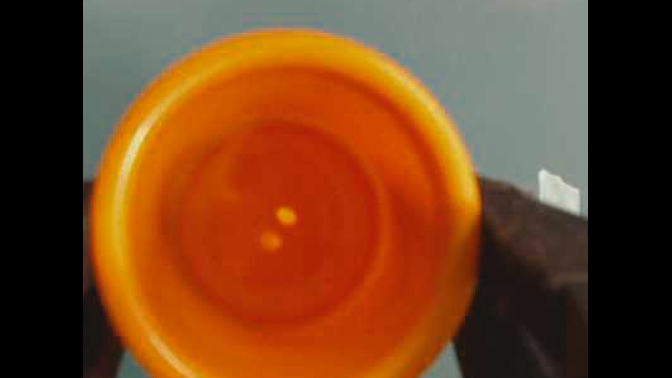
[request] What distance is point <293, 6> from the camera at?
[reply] 24.2 centimeters
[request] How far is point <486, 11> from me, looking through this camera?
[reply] 24.5 centimeters
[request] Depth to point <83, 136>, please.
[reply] 23.6 centimeters
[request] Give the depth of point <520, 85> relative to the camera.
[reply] 24.4 centimeters
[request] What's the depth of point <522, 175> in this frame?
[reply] 24.3 centimeters
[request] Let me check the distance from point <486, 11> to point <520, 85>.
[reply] 2.4 centimeters
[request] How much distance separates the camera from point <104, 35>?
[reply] 23.8 centimeters
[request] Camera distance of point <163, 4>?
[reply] 24.0 centimeters
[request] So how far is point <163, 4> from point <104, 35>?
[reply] 2.0 centimeters
